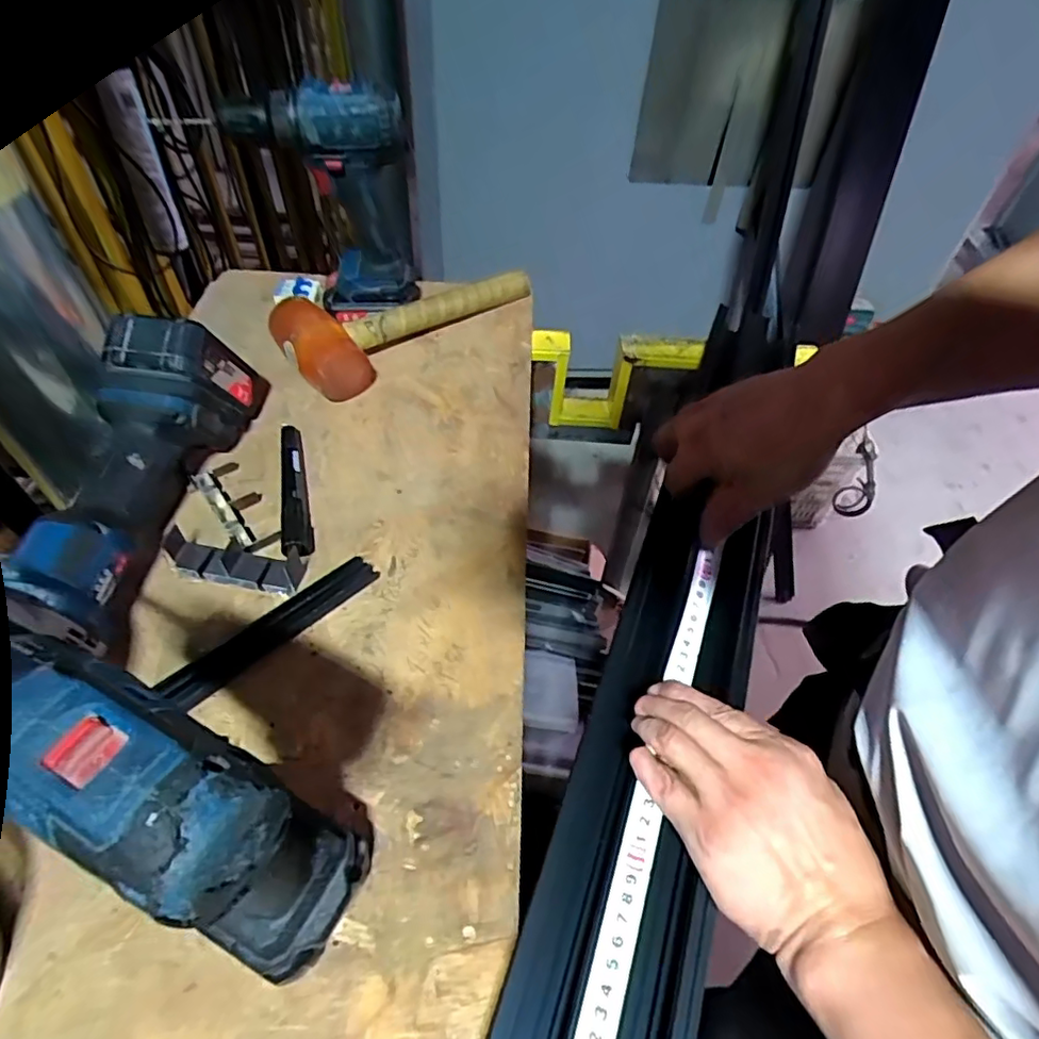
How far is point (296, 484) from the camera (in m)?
0.507
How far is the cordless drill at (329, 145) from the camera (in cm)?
61.1
